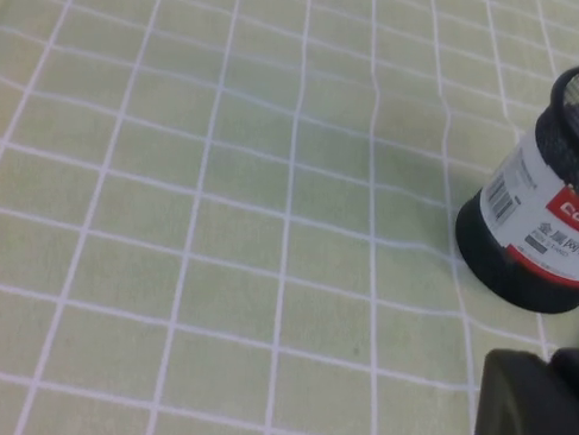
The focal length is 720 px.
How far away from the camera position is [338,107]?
446mm

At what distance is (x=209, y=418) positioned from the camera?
0.292 metres

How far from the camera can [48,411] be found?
0.897 feet

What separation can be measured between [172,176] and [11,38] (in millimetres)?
122

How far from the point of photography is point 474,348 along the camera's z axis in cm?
35.7

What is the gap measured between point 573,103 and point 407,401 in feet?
0.565

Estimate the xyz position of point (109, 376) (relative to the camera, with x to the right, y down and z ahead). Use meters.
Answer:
(-0.073, 0.065, 0.290)

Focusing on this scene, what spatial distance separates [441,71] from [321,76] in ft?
0.312

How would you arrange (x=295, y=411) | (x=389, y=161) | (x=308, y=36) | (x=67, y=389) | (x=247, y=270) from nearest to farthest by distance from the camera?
(x=67, y=389), (x=295, y=411), (x=247, y=270), (x=389, y=161), (x=308, y=36)

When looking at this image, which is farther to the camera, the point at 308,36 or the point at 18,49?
the point at 308,36

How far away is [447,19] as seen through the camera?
55.0 cm

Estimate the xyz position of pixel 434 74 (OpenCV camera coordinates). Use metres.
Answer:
(0.098, -0.097, 0.500)

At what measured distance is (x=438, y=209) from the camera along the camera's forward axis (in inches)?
16.31

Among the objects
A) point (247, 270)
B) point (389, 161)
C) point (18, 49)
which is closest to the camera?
point (247, 270)

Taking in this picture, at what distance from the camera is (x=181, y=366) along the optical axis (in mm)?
303

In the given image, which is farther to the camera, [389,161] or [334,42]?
[334,42]

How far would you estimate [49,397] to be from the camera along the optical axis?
27.7cm

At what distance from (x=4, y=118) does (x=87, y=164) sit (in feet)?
0.157

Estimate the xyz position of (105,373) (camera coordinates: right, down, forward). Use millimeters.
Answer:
(-75, 64, 290)

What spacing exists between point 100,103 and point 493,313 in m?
0.235

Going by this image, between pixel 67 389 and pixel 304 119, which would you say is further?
pixel 304 119

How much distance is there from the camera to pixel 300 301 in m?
0.344

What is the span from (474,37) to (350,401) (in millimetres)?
331
